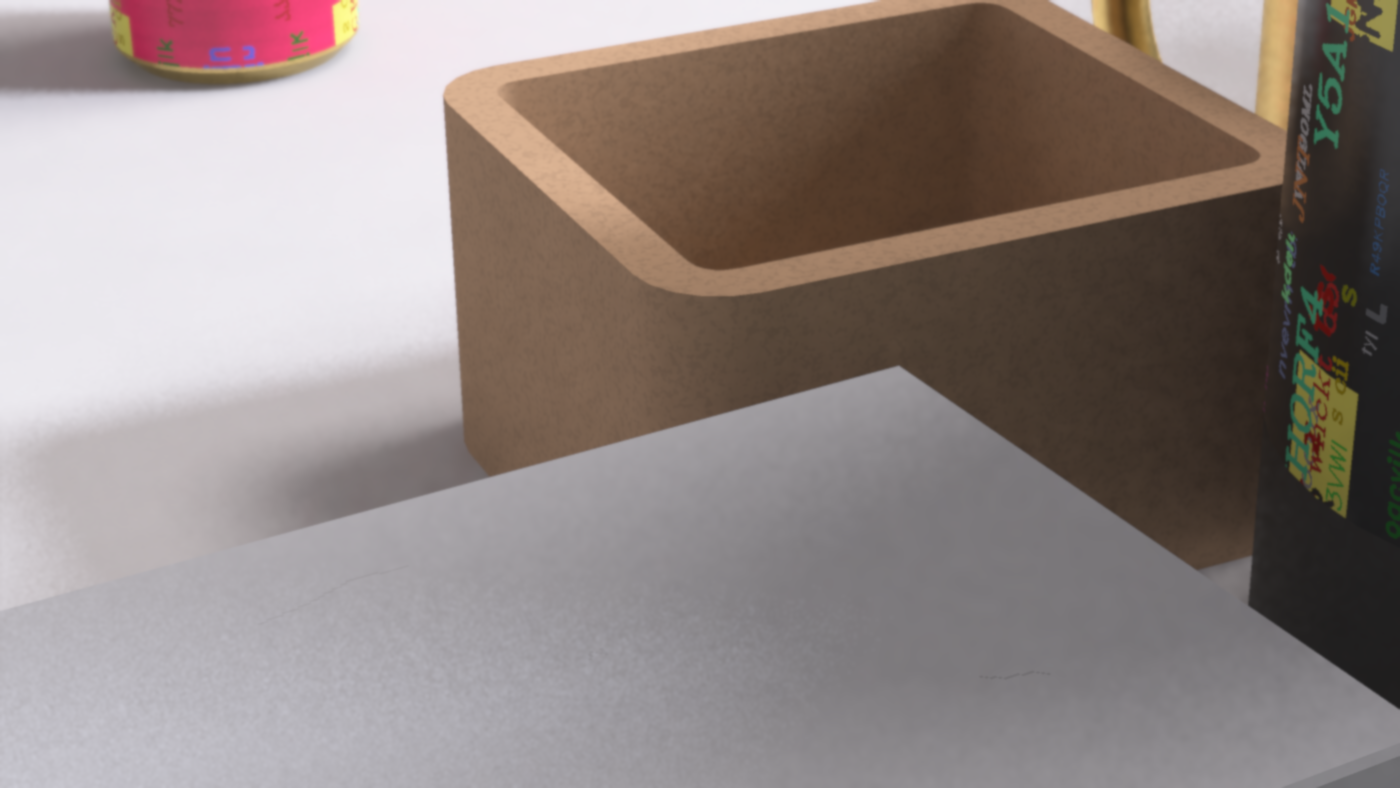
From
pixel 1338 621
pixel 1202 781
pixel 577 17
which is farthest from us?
pixel 577 17

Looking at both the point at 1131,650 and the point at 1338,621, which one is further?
the point at 1338,621

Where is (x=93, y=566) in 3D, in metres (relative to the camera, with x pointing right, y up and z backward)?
(-0.088, -0.025, -0.403)

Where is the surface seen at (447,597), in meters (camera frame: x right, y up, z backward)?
(-0.026, -0.021, -0.290)

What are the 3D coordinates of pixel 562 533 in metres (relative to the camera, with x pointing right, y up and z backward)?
(-0.015, -0.015, -0.302)

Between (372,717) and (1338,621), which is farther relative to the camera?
(1338,621)

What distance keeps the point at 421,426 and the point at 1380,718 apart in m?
0.21

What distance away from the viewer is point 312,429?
44.0cm

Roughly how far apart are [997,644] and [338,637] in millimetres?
67

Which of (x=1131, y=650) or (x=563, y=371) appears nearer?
(x=1131, y=650)

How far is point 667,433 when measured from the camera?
0.32m

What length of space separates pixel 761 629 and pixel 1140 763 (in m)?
0.04

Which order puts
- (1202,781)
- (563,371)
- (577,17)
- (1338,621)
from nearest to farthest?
(1202,781) → (1338,621) → (563,371) → (577,17)

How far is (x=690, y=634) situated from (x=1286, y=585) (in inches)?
3.79

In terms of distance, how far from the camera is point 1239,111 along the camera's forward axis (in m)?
0.40

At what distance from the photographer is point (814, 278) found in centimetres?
34.8

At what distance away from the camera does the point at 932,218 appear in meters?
0.46

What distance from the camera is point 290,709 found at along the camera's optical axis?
0.27 metres

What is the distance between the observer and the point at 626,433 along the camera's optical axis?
1.197ft

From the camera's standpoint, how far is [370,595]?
0.29 meters

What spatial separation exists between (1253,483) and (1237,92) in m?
0.19

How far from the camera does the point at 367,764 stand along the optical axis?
263 mm

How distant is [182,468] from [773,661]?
0.18 m
